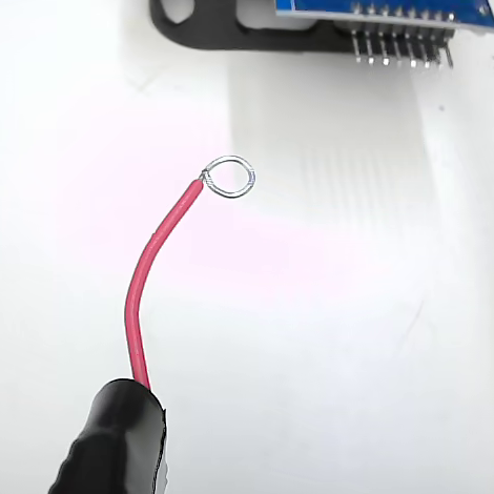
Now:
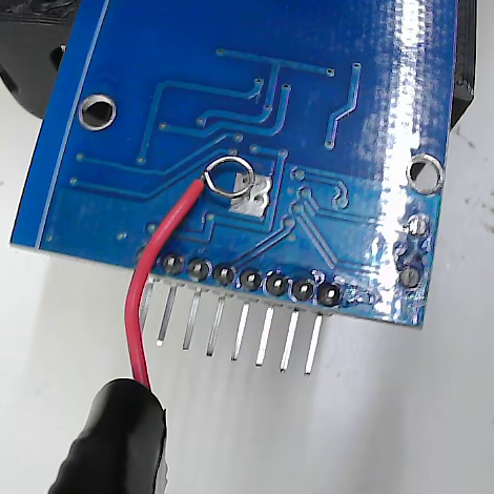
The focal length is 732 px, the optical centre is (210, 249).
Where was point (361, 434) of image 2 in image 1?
[465, 195]
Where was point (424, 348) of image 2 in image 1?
[482, 141]
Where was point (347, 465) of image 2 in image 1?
[464, 215]
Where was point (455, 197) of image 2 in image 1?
[467, 61]
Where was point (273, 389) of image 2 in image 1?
[399, 175]
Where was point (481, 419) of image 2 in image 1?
out of view
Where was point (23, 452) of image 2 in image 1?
[229, 253]
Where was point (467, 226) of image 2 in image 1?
[480, 75]
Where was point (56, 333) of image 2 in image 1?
[236, 166]
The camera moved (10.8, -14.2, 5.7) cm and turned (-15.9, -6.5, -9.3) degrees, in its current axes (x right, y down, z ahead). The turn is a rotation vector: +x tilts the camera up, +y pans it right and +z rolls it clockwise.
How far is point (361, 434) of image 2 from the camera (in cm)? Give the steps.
Same point in image 1: (465, 195)
Lens distortion: too large to triangulate
Estimated depth ≈ 21.7 cm
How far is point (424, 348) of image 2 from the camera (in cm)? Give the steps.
Same point in image 1: (482, 141)
Lens distortion: too large to triangulate
Estimated depth ≈ 22.1 cm
